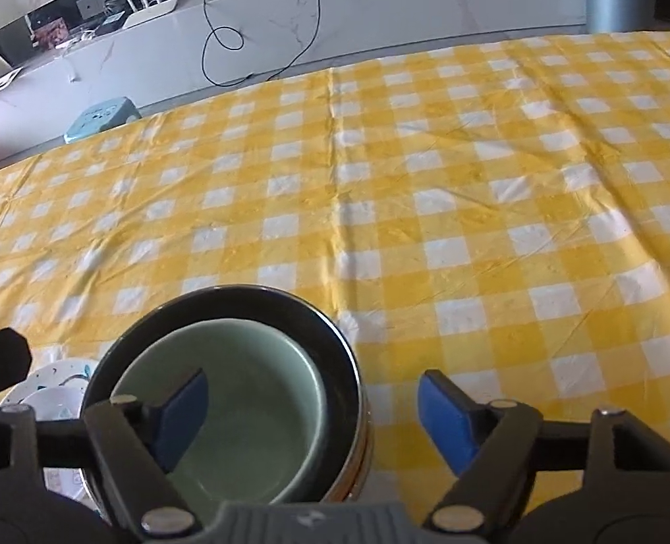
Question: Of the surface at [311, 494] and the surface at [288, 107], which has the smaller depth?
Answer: the surface at [311, 494]

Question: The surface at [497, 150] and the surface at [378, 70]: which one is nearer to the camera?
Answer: the surface at [497, 150]

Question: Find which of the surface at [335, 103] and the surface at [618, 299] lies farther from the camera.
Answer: the surface at [335, 103]

